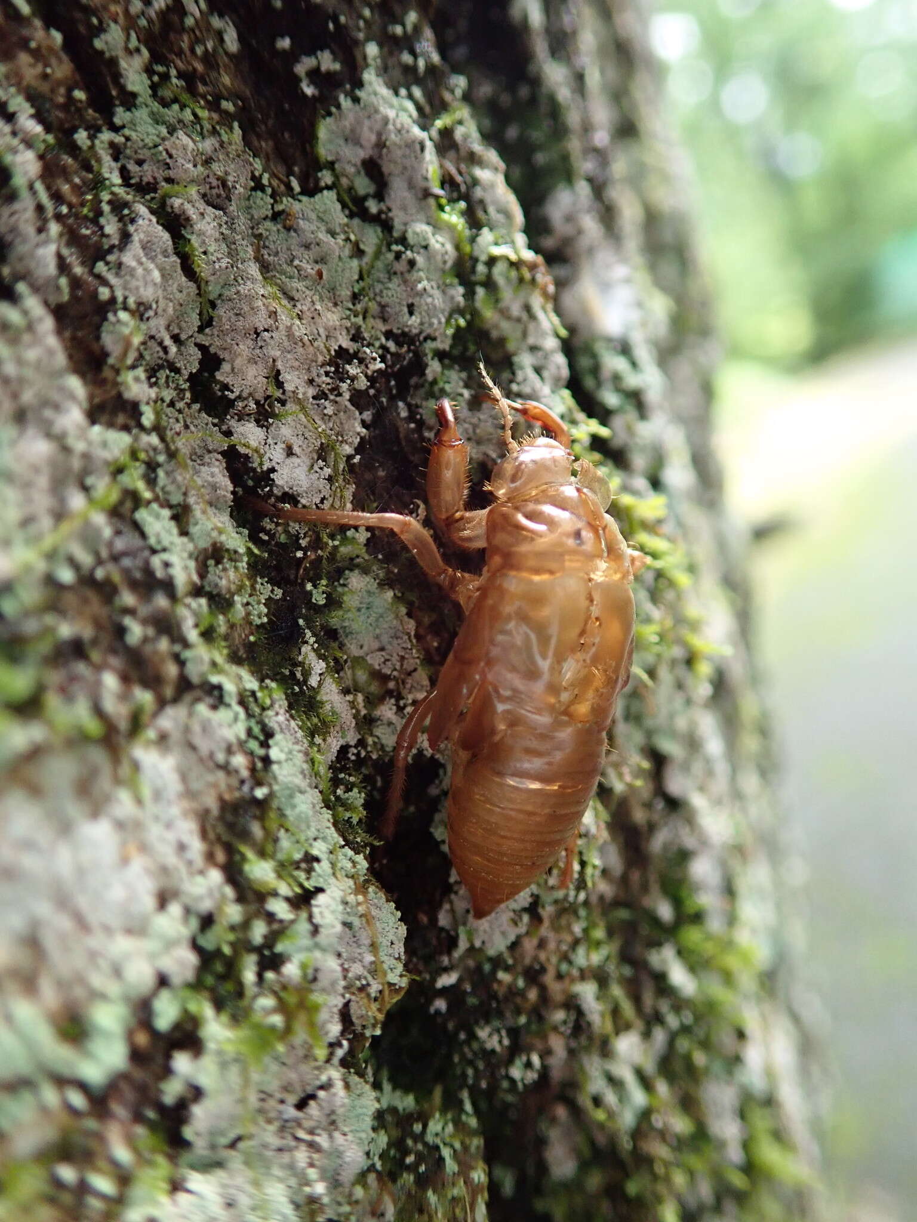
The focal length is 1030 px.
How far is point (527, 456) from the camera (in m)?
0.060
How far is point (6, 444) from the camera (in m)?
0.038
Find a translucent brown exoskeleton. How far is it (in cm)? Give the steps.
Location: (517, 648)
Opposite edges: (517, 894), (521, 402)
Size in the image = √((521 − 517)² + (894 − 402)²) = 492 px
Physical size ≈ 2.7 cm
Distance = focal length × physical size ÷ size in the image = 1030 × 2.7 ÷ 492 = 5.7 cm
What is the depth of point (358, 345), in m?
0.055
